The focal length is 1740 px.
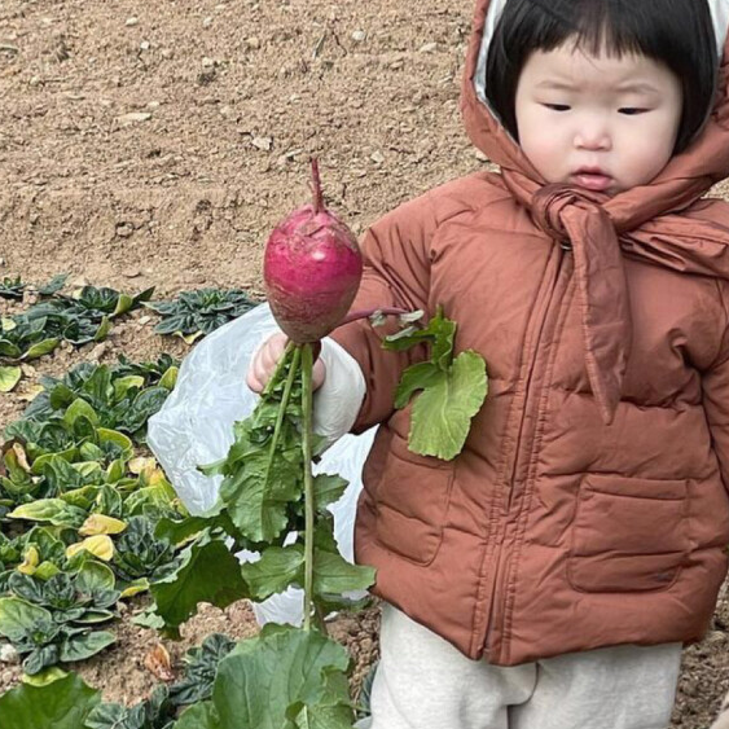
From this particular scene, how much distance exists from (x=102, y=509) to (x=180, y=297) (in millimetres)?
823

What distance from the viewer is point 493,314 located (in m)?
2.06

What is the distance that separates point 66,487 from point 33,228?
1168 mm

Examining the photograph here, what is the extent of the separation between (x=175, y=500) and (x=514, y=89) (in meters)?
1.36

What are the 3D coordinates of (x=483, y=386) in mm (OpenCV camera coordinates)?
(136, 25, 1996)

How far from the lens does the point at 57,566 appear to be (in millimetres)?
3039

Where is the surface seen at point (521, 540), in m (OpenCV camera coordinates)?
(0.18, 0.21, 2.05)

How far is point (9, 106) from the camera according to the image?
4.77 m

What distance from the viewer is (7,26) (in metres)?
5.16

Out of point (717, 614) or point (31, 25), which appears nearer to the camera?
point (717, 614)

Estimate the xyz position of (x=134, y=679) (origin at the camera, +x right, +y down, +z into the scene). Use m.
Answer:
(-0.38, 0.51, 2.83)

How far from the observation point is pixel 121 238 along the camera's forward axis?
423 centimetres

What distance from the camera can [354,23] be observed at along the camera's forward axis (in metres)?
5.14

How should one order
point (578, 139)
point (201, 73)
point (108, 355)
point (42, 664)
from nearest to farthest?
point (578, 139) < point (42, 664) < point (108, 355) < point (201, 73)

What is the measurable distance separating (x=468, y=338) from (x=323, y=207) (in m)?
0.28

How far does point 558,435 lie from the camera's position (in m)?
2.04

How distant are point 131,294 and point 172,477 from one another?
3.45ft

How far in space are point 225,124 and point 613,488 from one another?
2.83 metres

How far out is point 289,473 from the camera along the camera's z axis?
204cm

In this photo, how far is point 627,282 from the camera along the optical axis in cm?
203

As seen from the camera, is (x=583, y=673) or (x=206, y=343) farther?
(x=206, y=343)

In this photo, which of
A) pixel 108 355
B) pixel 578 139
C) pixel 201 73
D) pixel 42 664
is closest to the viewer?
pixel 578 139
